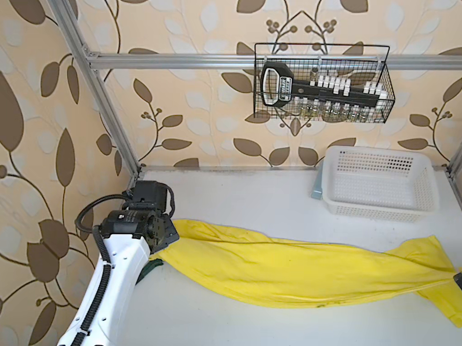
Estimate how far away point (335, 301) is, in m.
0.838
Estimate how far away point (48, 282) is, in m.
0.811
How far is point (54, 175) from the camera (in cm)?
84.1
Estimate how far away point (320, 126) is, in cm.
113.1
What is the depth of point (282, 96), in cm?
89.0
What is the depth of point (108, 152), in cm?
111.1
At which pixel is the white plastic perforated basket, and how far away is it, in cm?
(394, 186), 118.0 cm
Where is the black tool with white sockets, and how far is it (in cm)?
(279, 88), 87.2 cm
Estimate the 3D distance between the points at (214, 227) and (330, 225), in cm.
36.9
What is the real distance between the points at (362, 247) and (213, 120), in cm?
62.5
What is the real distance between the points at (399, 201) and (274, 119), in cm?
50.7
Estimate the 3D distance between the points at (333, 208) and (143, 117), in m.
0.684
